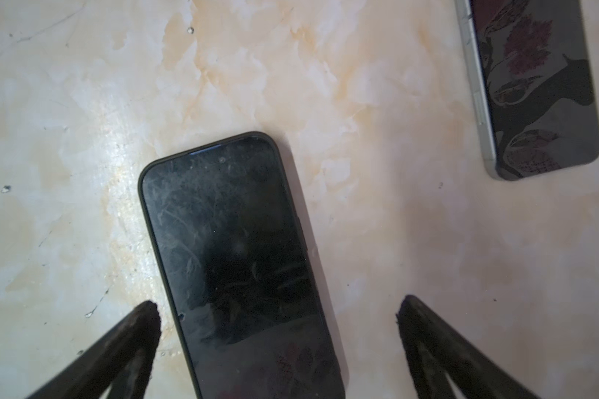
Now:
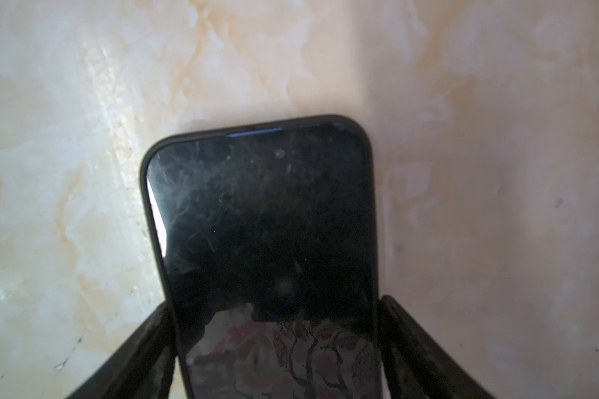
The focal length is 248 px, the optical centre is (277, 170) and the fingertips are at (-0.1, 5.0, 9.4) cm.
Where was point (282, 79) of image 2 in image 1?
[251, 108]
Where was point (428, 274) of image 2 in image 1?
[356, 237]
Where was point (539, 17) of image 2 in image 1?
[404, 71]
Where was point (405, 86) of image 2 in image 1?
[327, 111]
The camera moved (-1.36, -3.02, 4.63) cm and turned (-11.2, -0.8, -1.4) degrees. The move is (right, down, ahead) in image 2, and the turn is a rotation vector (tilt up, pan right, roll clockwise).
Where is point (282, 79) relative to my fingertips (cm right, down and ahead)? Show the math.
Match in image 1: (251, 108)
Lens distortion: small
Corrected for the turn = (251, 108) rotated by (11.2, 0.8, 1.4) degrees = (255, 53)
Disparity in x = 255 - 282 = -27 px
Pixels from centre = 255 - 277 = -22 px
Depth = (focal length * move right - pixels from centre * move ahead) / disparity = (248 * (-1.36) - (-22) * 4.63) / (-27) = (-337.28 - (-101.86)) / (-27) = -235.42 / (-27) = 8.7 cm
Right of the camera ≈ 0.2 cm
Down from the camera ≈ -3.0 cm
Offset = (right, down, depth) - fingertips = (0.2, -3.0, 8.7) - (-0.1, 5.0, 9.4) = (0.3, -8.0, -0.7) cm
Between the fingers? no
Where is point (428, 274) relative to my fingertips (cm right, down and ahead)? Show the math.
Match in image 1: (356, 237)
Lens distortion: small
Corrected for the turn = (356, 237) rotated by (11.2, 0.8, 1.4) degrees = (356, 189)
Disparity in y = 189 - 274 = -85 px
Pixels from centre = 189 - 170 = 19 px
Depth = (focal length * move down - pixels from centre * move ahead) / disparity = (248 * (-3.02) - 19 * 4.63) / (-85) = (-748.96 - 87.97) / (-85) = -836.93 / (-85) = 9.8 cm
Right of the camera ≈ 6.0 cm
Down from the camera ≈ 3.9 cm
Offset = (right, down, depth) - fingertips = (6.0, 3.9, 9.8) - (-0.1, 5.0, 9.4) = (6.1, -1.1, 0.4) cm
Between the fingers? no
